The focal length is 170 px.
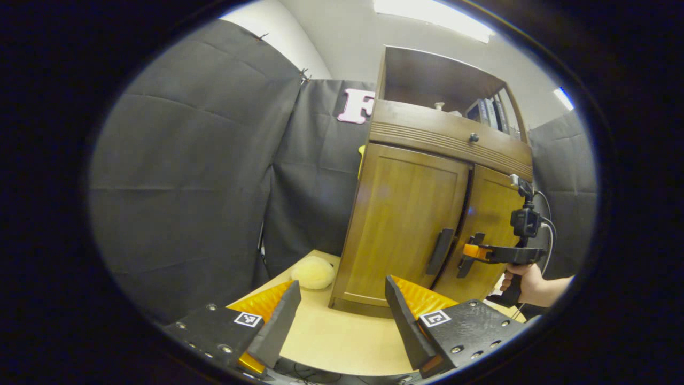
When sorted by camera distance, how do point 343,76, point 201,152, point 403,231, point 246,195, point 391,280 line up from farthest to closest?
point 343,76, point 246,195, point 201,152, point 403,231, point 391,280

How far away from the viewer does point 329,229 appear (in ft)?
3.540

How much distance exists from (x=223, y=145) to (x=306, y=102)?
2.421 feet

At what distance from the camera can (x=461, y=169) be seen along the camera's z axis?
15.58 inches

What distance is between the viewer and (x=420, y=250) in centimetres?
43.3

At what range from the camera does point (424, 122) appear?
0.426 m

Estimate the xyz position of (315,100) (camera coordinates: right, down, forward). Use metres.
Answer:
(-0.199, -0.825, 1.120)

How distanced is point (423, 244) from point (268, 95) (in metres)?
1.261

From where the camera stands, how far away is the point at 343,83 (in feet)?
3.678

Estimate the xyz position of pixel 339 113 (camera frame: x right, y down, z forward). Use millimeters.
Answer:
(-17, -665, 1099)

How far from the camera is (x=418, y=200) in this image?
0.432 meters

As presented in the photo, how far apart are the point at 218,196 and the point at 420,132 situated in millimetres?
939

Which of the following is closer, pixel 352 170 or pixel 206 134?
pixel 206 134

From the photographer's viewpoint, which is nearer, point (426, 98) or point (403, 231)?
point (403, 231)

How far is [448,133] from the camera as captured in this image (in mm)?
408

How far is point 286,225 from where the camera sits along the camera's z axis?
3.680ft

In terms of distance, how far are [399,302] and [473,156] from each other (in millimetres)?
503

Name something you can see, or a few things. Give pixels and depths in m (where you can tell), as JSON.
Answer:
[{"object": "brown wooden shoe cabinet", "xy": [405, 133], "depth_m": 0.439}, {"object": "pale yellow plush ball", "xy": [314, 271]}, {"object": "light wooden floor", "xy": [342, 337]}, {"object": "small knob", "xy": [474, 137], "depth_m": 0.357}]
